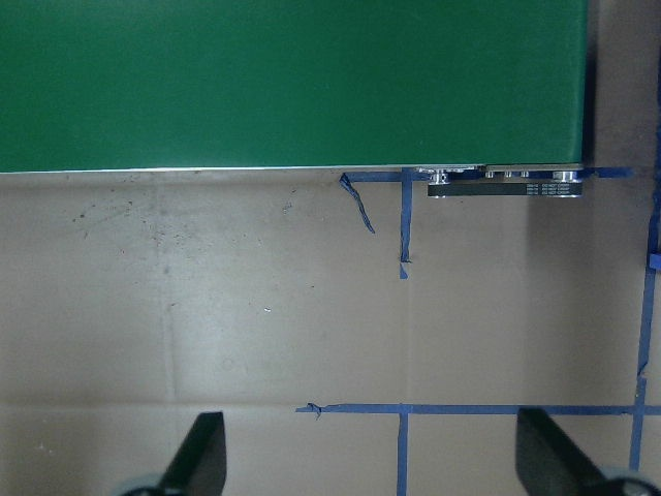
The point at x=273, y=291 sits 0.492 m from the camera.
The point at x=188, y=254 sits 0.492 m from the camera.
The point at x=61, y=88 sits 0.404 m from the camera.
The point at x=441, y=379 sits 0.495 m from the camera.
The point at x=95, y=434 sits 0.524 m from the camera.
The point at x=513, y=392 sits 0.493 m from the camera.
